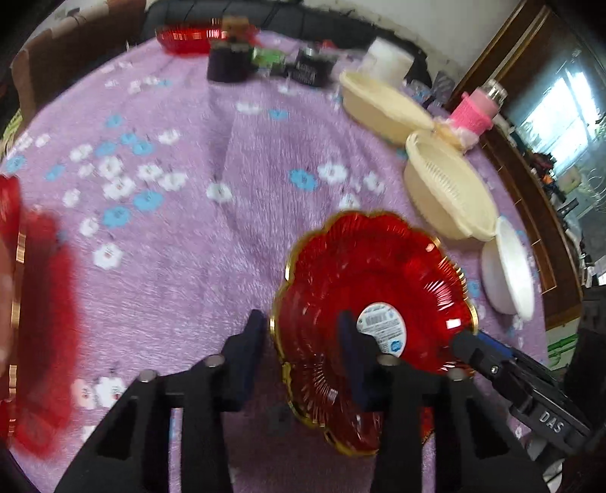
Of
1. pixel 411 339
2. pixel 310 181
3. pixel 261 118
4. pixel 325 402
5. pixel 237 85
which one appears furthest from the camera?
pixel 237 85

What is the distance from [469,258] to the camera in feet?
0.718

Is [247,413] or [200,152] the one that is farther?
[200,152]

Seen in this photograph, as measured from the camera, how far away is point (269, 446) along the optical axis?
0.313ft

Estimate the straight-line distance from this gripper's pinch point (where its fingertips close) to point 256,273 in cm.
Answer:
3.7

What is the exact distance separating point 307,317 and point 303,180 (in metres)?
0.113

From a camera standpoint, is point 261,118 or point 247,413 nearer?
point 247,413

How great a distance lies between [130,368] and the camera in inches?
3.57

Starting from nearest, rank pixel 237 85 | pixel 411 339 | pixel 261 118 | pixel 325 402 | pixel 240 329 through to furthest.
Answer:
pixel 325 402
pixel 240 329
pixel 411 339
pixel 261 118
pixel 237 85

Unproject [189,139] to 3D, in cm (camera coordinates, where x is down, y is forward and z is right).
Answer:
(-10.1, 16.8, -9.7)

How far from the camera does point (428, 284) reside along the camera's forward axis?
0.150 m

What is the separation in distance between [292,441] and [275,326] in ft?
0.238

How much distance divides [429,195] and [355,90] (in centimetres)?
14.5

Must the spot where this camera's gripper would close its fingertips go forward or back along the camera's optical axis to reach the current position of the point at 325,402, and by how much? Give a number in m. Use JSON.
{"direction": "back", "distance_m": 0.032}

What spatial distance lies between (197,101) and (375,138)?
21.4 centimetres

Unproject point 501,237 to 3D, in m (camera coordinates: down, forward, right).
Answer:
(-0.019, 0.180, 0.214)

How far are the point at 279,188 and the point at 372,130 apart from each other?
168mm

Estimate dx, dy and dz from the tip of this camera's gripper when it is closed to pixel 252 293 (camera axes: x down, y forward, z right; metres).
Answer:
(-0.012, 0.003, -0.028)

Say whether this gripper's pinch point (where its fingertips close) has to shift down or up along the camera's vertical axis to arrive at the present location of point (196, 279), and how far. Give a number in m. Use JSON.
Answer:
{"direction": "up", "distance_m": 0.021}

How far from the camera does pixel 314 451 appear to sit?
10.0 cm

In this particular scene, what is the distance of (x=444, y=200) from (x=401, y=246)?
6.8 cm

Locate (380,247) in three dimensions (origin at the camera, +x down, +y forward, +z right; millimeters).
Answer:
(-5, 151, 54)

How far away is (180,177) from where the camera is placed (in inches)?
5.90

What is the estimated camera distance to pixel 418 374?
0.070 metres

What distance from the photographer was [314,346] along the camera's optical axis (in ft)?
0.382

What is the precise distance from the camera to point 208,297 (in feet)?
0.407

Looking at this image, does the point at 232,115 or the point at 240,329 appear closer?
the point at 240,329
